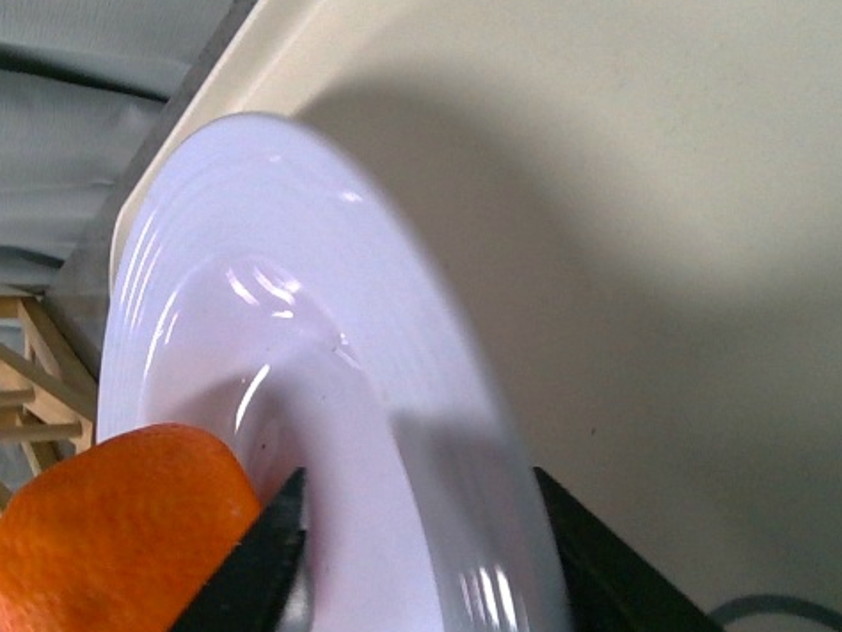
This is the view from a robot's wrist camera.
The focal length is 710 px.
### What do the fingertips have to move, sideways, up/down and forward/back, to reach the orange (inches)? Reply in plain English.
2.3 in left, 1.9 in down and 1.3 in forward in the gripper frame.

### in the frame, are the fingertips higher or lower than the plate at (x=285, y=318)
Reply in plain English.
In the frame, the fingertips appear lower than the plate at (x=285, y=318).

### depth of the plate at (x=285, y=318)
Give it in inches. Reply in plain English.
The plate at (x=285, y=318) sits about 7.1 in away.

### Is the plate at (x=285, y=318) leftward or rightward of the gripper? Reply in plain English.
Left, I think.

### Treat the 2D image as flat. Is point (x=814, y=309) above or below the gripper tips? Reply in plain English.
In the 2D image, point (x=814, y=309) is above the gripper tips.

